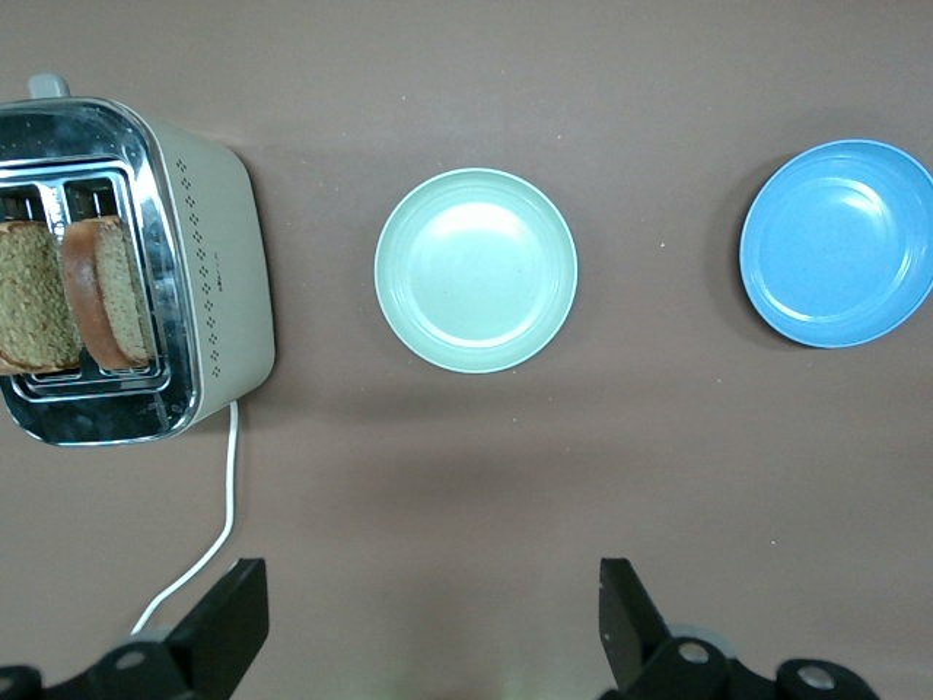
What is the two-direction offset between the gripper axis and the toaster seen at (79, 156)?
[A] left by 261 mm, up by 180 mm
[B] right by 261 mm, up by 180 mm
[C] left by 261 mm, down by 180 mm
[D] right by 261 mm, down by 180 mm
[A]
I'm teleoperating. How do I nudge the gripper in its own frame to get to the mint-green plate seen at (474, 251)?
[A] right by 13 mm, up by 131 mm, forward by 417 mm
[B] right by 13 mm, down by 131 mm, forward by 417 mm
[A]
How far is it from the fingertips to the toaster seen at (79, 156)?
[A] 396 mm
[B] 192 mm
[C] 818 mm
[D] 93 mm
[A]
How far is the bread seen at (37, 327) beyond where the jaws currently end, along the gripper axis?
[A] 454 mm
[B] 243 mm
[B]
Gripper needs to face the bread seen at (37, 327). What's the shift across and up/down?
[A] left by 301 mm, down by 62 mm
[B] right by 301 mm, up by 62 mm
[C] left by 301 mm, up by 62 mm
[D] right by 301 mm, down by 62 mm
[C]
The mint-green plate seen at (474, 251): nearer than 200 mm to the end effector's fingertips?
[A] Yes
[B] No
[B]
